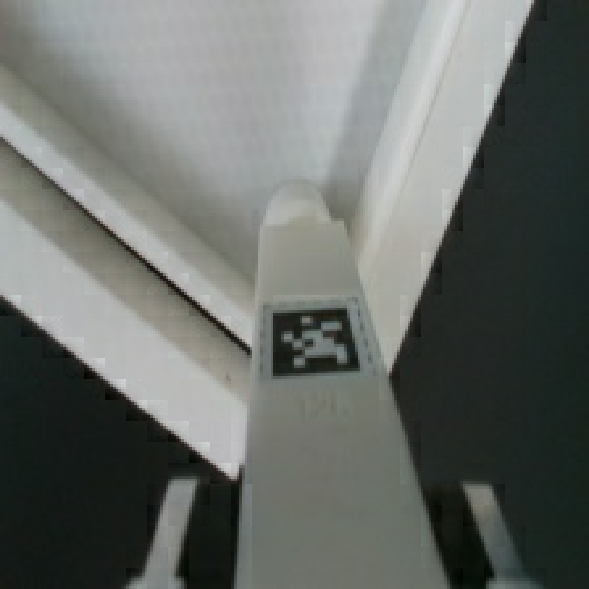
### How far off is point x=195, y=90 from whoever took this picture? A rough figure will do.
Looks like 0.17 metres.

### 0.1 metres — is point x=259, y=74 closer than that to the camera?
Nope

